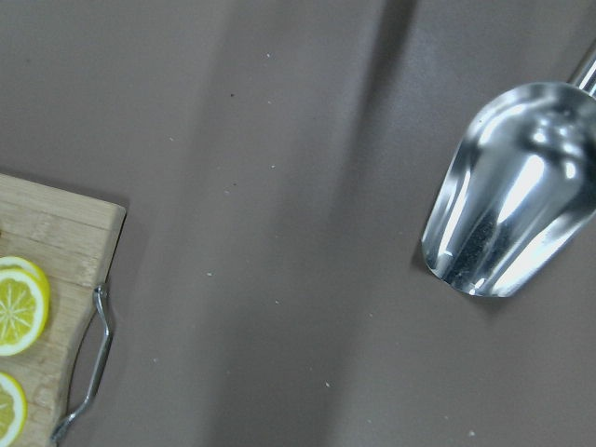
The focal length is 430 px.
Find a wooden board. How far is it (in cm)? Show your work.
Position in the image: (62, 230)
Edges: (62, 191), (62, 415)
Size in the image = 415 - 191 = 224 px
Actual size ≈ 16.9 cm
Distance = focal length * actual size / size in the image = 430 * 16.9 / 224 = 32.4 cm
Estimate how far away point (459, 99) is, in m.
0.331
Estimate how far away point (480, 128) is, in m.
0.297
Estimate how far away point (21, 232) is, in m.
0.331
